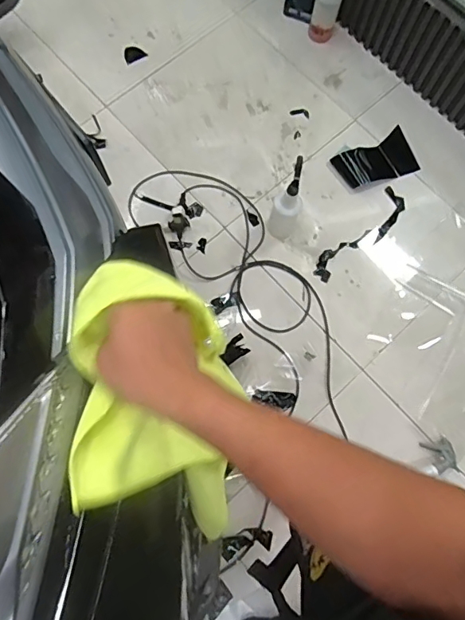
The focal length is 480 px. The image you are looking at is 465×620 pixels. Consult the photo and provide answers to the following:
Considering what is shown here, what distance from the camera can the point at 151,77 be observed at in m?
1.640

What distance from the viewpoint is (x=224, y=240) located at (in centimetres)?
150.6

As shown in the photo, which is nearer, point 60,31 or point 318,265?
point 318,265

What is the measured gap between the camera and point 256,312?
4.777 ft

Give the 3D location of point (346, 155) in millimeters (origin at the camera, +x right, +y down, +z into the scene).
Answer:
(377, -512, 1590)

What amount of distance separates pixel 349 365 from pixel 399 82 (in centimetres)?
101.1

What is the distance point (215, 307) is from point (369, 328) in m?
0.466

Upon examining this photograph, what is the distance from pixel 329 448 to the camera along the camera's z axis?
0.355m

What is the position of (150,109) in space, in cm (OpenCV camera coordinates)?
(-27.7, -68.0, 162.0)

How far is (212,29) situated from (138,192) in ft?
2.191

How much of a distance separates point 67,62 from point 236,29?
23.72 inches

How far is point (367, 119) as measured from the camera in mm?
1655

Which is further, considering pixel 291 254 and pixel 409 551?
pixel 291 254

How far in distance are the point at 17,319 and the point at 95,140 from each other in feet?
4.059

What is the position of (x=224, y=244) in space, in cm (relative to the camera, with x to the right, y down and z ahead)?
(-2.4, -20.5, 150.4)

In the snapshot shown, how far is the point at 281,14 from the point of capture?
1.728 m

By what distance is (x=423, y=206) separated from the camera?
1562 mm

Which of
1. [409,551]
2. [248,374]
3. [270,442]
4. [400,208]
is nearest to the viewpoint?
[409,551]

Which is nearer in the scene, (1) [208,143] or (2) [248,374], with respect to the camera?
(2) [248,374]

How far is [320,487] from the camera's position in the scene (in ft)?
1.111

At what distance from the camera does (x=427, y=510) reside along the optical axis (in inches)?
12.55

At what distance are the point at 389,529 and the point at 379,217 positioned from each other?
1372 millimetres

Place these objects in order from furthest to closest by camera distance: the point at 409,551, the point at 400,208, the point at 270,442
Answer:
the point at 400,208
the point at 270,442
the point at 409,551
